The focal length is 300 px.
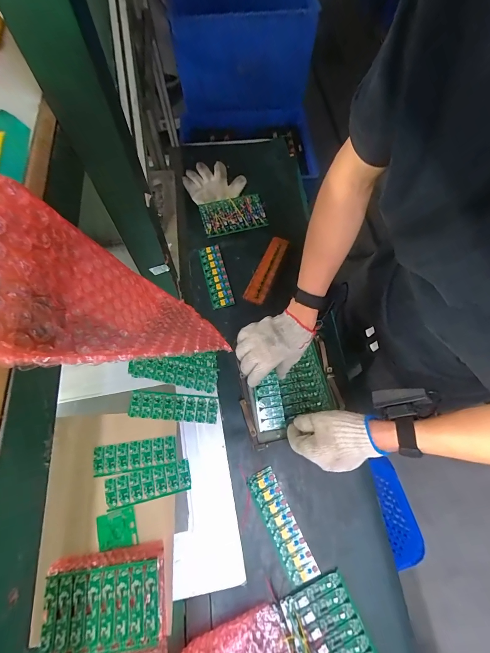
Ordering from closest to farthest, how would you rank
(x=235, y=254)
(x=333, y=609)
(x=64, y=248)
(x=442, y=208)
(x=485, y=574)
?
(x=64, y=248) → (x=442, y=208) → (x=333, y=609) → (x=235, y=254) → (x=485, y=574)

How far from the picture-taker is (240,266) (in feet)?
2.301

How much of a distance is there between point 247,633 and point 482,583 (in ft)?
3.818

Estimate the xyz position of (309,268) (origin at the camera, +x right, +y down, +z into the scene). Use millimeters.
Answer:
(103, -92, 475)

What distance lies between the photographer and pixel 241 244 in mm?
722

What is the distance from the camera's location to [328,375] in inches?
22.95

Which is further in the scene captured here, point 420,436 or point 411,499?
point 411,499

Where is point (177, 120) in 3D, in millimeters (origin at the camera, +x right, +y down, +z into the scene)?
(-347, -1061, 1538)

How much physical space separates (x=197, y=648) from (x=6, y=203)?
58.5 cm

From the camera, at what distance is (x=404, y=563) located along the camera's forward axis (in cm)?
73.1

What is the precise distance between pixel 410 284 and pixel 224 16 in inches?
45.80

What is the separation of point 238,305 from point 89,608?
21.23 inches

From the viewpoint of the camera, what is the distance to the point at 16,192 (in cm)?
13.8

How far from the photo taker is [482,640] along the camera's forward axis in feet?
3.390

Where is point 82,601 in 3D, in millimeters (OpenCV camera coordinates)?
(-226, 382, 414)

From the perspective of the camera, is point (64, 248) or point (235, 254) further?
point (235, 254)

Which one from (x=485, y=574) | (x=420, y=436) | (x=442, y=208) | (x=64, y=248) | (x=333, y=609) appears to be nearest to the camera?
(x=64, y=248)

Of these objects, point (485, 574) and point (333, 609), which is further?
point (485, 574)

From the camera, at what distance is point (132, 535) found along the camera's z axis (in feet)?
1.556

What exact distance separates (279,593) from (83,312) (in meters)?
0.536

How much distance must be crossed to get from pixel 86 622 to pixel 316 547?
13.56 inches

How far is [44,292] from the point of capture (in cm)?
14.4

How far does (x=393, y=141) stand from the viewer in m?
0.299
